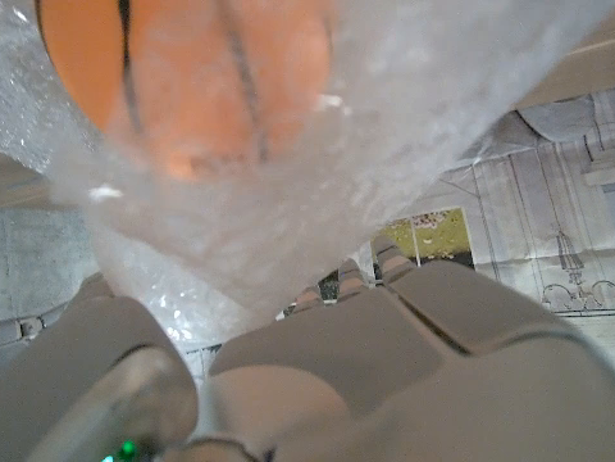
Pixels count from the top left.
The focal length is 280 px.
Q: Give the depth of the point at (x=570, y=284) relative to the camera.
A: ~0.448m
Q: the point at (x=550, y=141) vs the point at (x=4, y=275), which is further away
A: The point at (x=4, y=275)
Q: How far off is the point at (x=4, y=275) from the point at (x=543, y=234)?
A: ~1.085m
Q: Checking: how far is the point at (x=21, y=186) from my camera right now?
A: ~0.475m
